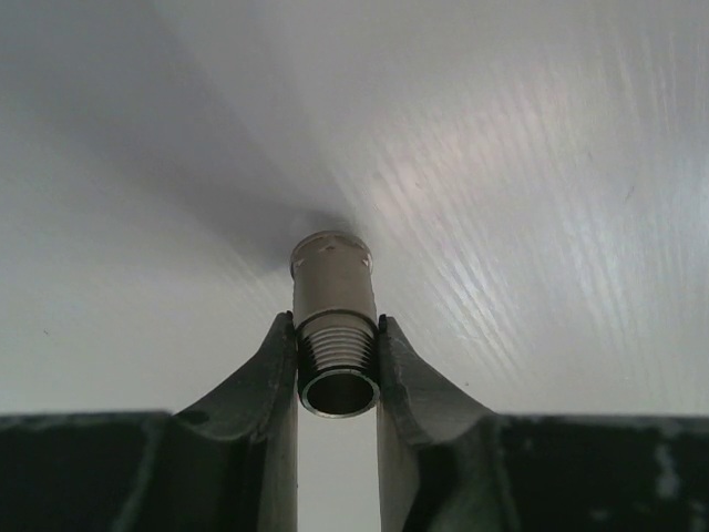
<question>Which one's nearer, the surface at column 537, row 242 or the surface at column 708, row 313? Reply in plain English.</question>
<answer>When the surface at column 537, row 242 and the surface at column 708, row 313 are compared by distance to the camera, the closer is the surface at column 537, row 242.</answer>
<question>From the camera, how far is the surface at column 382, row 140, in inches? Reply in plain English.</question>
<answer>The depth at the surface at column 382, row 140 is 5.1 inches.</answer>
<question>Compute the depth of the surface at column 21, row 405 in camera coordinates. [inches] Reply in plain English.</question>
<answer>The camera's distance to the surface at column 21, row 405 comes out to 7.3 inches.</answer>
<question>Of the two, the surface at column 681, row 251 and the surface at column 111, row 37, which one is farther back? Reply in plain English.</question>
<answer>Between the surface at column 681, row 251 and the surface at column 111, row 37, the greater distance from the camera belongs to the surface at column 681, row 251.</answer>
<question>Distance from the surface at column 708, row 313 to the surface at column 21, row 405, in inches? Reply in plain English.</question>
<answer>A straight line from the surface at column 21, row 405 to the surface at column 708, row 313 would be 11.2 inches long.</answer>
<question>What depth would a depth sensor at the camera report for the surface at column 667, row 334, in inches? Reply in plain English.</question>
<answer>The surface at column 667, row 334 has a depth from the camera of 8.1 inches.</answer>
